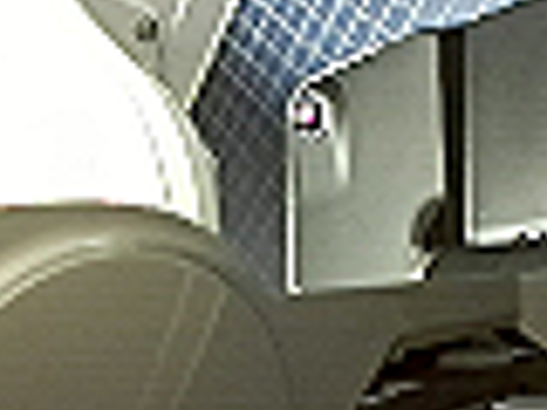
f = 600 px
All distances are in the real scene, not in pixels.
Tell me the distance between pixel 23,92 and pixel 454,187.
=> 69.8 centimeters
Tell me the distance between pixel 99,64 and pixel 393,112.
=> 39.7 centimeters
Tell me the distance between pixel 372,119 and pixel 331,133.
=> 5.9 centimeters
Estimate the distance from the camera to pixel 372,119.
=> 65.7 centimeters
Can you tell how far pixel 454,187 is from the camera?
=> 58.7 centimeters
